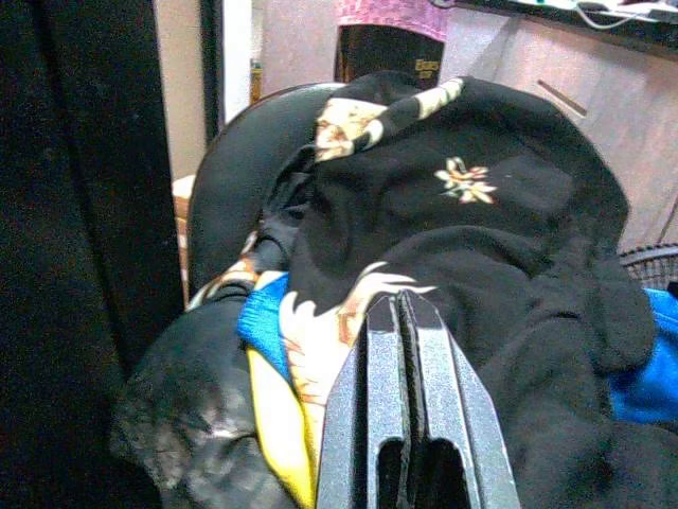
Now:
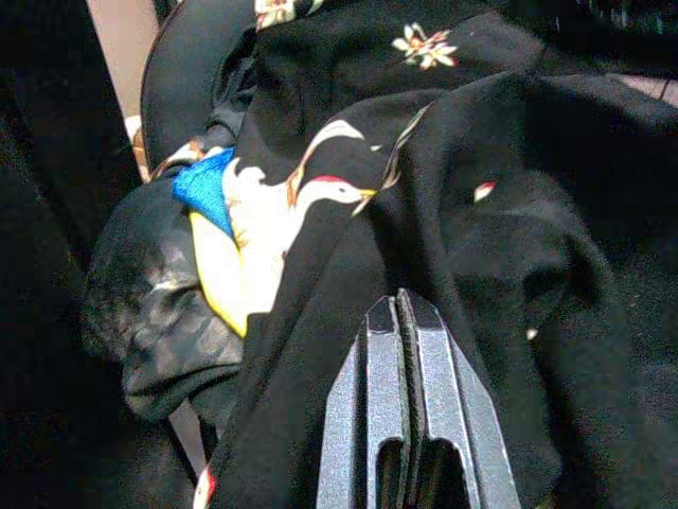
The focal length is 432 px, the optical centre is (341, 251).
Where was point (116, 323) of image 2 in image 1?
[154, 440]
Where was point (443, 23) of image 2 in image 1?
[483, 160]
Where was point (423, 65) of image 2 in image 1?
[463, 199]
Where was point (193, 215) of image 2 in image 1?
[251, 353]
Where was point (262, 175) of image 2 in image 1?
[315, 306]
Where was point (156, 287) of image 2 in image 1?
[214, 433]
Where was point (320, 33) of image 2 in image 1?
[373, 165]
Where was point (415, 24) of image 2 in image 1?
[458, 158]
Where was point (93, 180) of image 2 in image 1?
[141, 275]
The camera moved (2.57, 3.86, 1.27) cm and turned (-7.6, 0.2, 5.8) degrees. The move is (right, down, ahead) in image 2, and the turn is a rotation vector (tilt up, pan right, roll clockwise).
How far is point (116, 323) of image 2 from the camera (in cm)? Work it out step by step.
In image 1: (154, 440)
Lens distortion: small
Corrected for the turn = (154, 440) rotated by (7.6, -0.2, -5.8) degrees = (178, 392)
Parallax in y = 392 - 323 = 69 px
Pixels from centre = 392 - 251 = 141 px
Depth = (focal length × move down - pixels from centre × move ahead) / parallax = (432 × 3.86 - 141 × 1.27) / 69 = (1667.52 - 179.07) / 69 = 1488.45 / 69 = 21.6 cm
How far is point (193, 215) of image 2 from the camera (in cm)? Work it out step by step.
In image 1: (251, 353)
Lens distortion: small
Corrected for the turn = (251, 353) rotated by (7.6, -0.2, -5.8) degrees = (259, 303)
Parallax in y = 303 - 215 = 88 px
Pixels from centre = 303 - 251 = 52 px
Depth = (focal length × move down - pixels from centre × move ahead) / parallax = (432 × 3.86 - 52 × 1.27) / 88 = (1667.52 - 66.04) / 88 = 1601.48 / 88 = 18.2 cm
